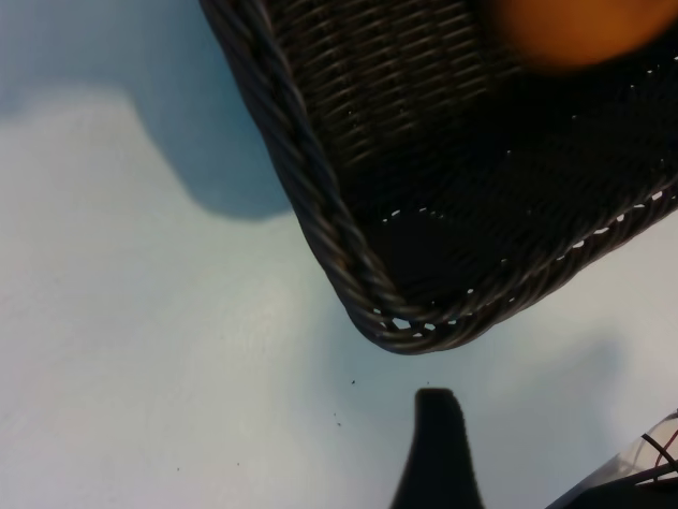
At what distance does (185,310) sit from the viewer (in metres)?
0.221

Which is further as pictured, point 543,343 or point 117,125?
point 543,343

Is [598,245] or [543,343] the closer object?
[598,245]

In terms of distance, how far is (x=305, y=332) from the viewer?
0.801 feet

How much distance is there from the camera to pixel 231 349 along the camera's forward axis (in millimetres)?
232

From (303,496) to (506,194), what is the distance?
0.165 meters

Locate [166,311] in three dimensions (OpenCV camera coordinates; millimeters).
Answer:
(-67, 22, 218)

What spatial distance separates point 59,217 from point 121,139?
3.4 centimetres

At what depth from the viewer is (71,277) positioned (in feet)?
0.659

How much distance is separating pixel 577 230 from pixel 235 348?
0.140 meters

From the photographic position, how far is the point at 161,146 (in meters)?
0.202

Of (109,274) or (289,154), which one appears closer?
(289,154)

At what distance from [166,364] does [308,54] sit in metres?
0.132

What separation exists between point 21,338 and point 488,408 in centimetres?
22.1

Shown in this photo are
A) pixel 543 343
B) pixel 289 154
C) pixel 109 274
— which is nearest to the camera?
pixel 289 154

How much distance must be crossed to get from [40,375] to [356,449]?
142 millimetres

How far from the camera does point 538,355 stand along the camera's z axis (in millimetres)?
305

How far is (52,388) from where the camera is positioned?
0.207 metres

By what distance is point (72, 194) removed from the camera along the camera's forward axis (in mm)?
195

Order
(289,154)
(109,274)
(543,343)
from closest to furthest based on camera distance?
(289,154)
(109,274)
(543,343)

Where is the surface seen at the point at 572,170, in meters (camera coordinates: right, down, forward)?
(0.093, -0.034, 0.219)

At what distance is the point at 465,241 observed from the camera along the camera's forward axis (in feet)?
0.673

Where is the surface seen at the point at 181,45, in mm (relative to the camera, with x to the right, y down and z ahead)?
(-56, -74, 197)
